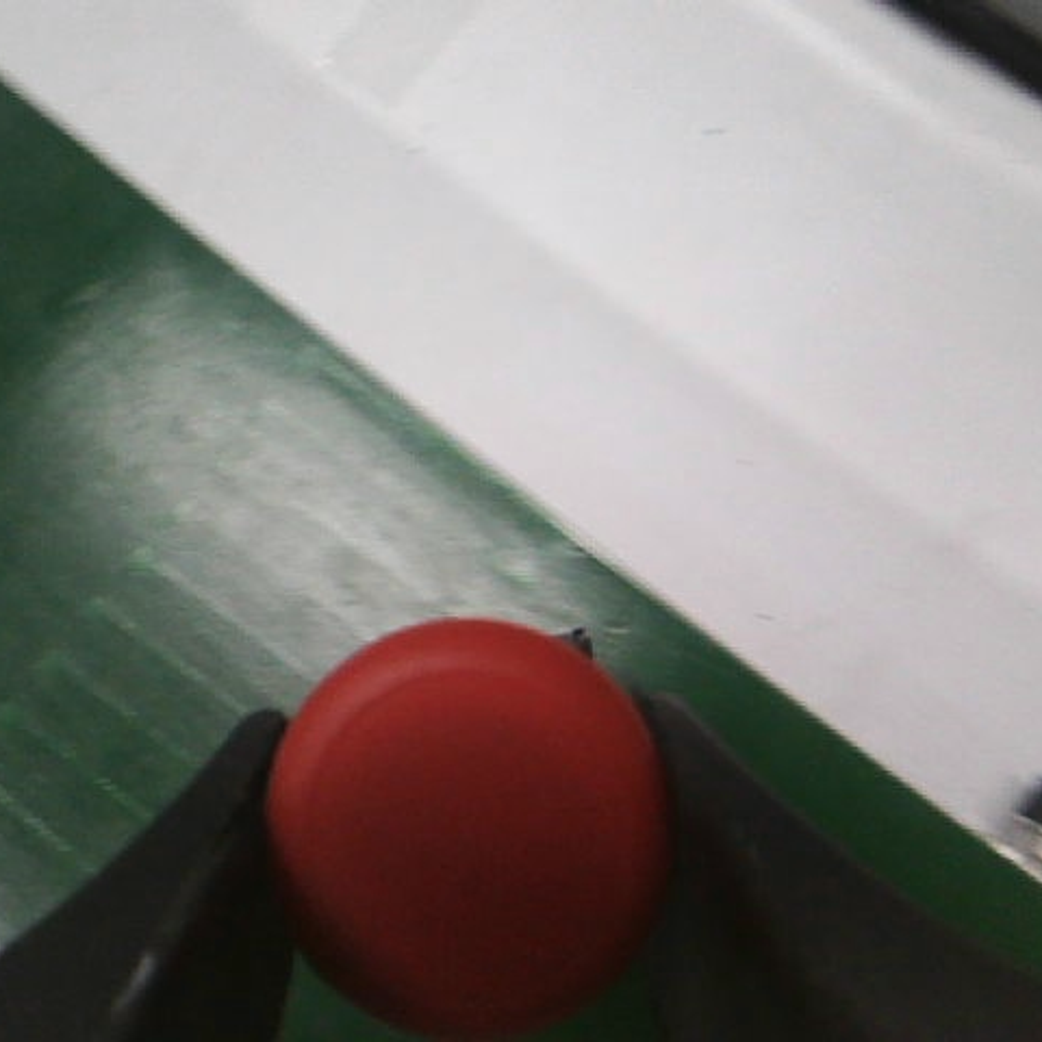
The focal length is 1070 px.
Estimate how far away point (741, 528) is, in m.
0.306
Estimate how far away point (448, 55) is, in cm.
34.2
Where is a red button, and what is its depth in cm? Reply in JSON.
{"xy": [469, 812], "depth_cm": 8.5}
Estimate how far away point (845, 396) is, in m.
0.312
